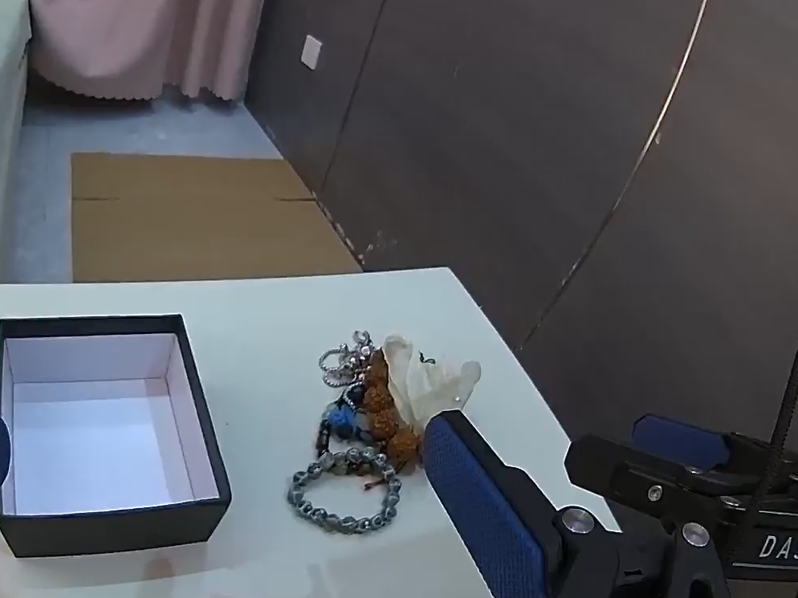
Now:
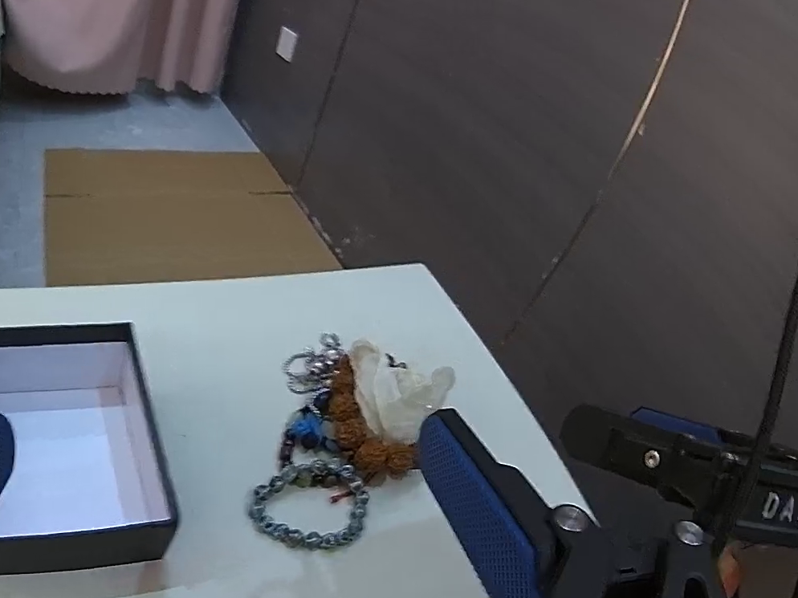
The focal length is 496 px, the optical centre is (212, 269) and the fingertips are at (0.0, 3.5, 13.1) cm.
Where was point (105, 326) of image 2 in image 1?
[155, 318]
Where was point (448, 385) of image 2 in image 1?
[475, 378]
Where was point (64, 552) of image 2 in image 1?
[116, 530]
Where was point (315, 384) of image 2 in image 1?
[348, 379]
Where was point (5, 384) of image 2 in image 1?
[53, 373]
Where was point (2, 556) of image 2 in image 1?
[52, 535]
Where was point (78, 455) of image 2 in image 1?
[125, 442]
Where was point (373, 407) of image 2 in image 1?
[406, 398]
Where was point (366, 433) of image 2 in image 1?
[399, 424]
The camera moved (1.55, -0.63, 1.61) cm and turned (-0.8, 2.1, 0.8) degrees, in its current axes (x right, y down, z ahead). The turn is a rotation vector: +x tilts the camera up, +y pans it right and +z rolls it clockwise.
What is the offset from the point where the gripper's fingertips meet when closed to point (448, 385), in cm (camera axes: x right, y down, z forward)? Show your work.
Same point in image 1: (475, 378)
Lens distortion: too large to triangulate
Depth by eye: about 27.6 cm
Right of the camera: about 14.6 cm
Down from the camera: about 7.2 cm
Offset = (right, down, depth) - fingertips = (14.6, 7.2, 27.6) - (0.0, 3.5, 13.1) = (14.6, 3.7, 14.5) cm
If I closed now, would that point be between the fingertips? no
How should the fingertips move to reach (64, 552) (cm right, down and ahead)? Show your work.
Same point in image 1: (116, 530)
Lens distortion: too large to triangulate
Depth by eye: about 18.1 cm
Right of the camera: about -6.4 cm
Down from the camera: about 12.2 cm
Offset = (right, down, depth) - fingertips = (-6.4, 12.2, 18.1) - (0.0, 3.5, 13.1) = (-6.4, 8.7, 5.0) cm
If I closed now, would that point be between the fingertips? no
